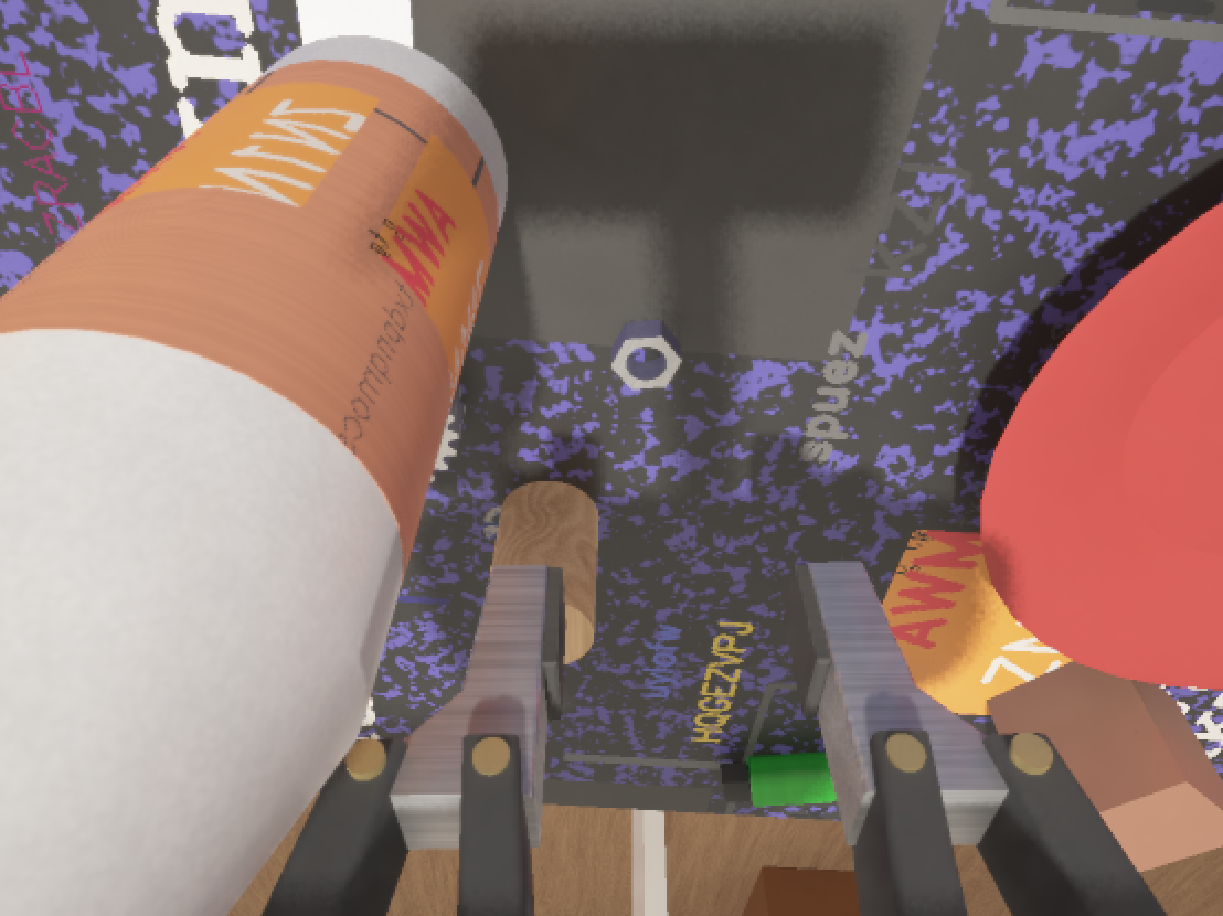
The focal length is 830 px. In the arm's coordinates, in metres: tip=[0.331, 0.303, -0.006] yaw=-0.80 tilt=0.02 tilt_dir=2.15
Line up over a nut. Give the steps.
Nut: pixel (645, 369)
Where the gripper would land: (663, 381)
Error right in the picture: about -0.004 m
Error up in the picture: about 0.001 m
Picture right, in the arm's axes = (cos(yaw), sin(yaw)) = (cos(-0.80), sin(-0.80)) = (0.697, -0.717)
Picture up, in the arm's axes = (-sin(yaw), cos(yaw)) = (0.717, 0.697)
Move = error right * picture right + error up * picture up = -0.004 * (0.697, -0.717) + 0.001 * (0.717, 0.697) = (-0.002, 0.004) m
Goal = tip + move = (0.331, 0.303) + (-0.002, 0.004) = (0.329, 0.307) m
Length of the move = sqrt((-0.002)^2 + 0.004^2) = 0.004 m
Lined up already (within 0.02 m)? 0.004 < 0.02, so yes
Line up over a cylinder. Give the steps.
Cylinder: pixel (555, 539)
Where the gripper would land: (663, 381)
Error right in the picture: about -0.024 m
Error up in the picture: about -0.036 m
Picture right, in the arm's axes = (cos(yaw), sin(yaw)) = (cos(-0.80), sin(-0.80)) = (0.697, -0.717)
Picture up, in the arm's axes = (-sin(yaw), cos(yaw)) = (0.717, 0.697)
Move = error right * picture right + error up * picture up = -0.024 * (0.697, -0.717) + (-0.036) * (0.717, 0.697) = (-0.043, -0.008) m
Goal = tip + move = (0.331, 0.303) + (-0.043, -0.008) = (0.288, 0.295) m
Length of the move = sqrt((-0.043)^2 + (-0.008)^2) = 0.044 m
Lined up already (within 0.02 m)? 0.044 >= 0.02, so no
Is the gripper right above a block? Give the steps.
Block: pixel (1129, 760)
Where the gripper would land: (663, 381)
Error right in the picture: about 0.124 m
Error up in the picture: about -0.105 m
Picture right, in the arm's axes = (cos(yaw), sin(yaw)) = (cos(-0.80), sin(-0.80)) = (0.697, -0.717)
Picture up, in the arm's axes = (-sin(yaw), cos(yaw)) = (0.717, 0.697)
Move = error right * picture right + error up * picture up = 0.124 * (0.697, -0.717) + (-0.105) * (0.717, 0.697) = (0.011, -0.162) m
Goal = tip + move = (0.331, 0.303) + (0.011, -0.162) = (0.342, 0.141) m
Length of the move = sqrt(0.011^2 + (-0.162)^2) = 0.162 m
Lined up (within 0.02 m)? 0.162 >= 0.02, so no
